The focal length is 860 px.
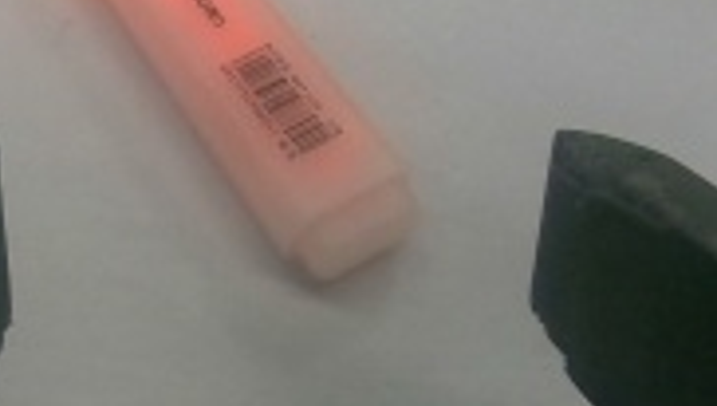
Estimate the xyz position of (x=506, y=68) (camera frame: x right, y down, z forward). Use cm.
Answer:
(2.8, -2.6, 17.5)

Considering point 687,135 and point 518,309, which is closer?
point 518,309

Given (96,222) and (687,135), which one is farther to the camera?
(687,135)

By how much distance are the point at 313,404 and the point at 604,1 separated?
10.7cm

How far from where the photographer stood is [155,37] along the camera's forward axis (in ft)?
0.503

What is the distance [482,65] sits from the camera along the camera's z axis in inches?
6.87

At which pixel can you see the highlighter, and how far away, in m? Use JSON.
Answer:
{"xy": [214, 29], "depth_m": 0.151}

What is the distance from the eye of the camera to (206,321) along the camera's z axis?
139mm

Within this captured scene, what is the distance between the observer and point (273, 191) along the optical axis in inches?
5.49

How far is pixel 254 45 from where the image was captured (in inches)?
5.90

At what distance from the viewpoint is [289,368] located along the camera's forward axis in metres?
0.137

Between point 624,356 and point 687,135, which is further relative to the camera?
point 687,135

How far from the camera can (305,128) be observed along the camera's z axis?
14.2 centimetres

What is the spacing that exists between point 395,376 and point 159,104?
0.219ft

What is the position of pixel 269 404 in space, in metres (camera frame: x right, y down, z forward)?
(-0.014, 0.031, 0.134)

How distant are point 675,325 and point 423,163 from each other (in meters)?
0.081

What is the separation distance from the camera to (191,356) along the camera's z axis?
13.6 centimetres

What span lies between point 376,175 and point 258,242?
0.024m
